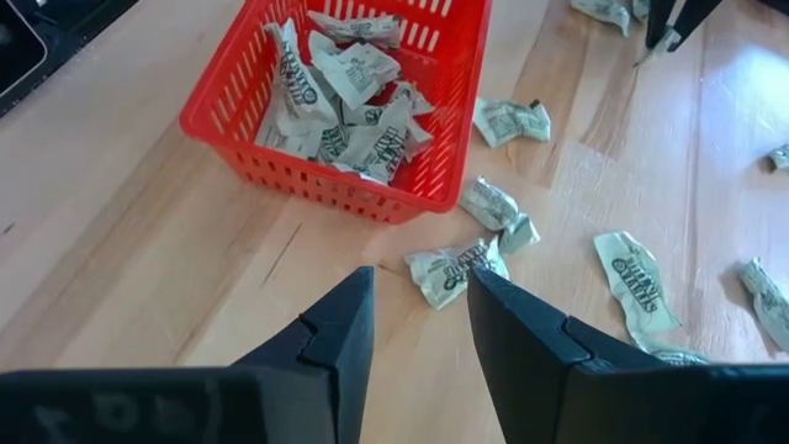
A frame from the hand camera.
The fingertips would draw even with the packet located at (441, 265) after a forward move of 9.0 cm.
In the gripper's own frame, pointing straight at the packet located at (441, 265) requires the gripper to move down.
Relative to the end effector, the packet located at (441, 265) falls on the right.
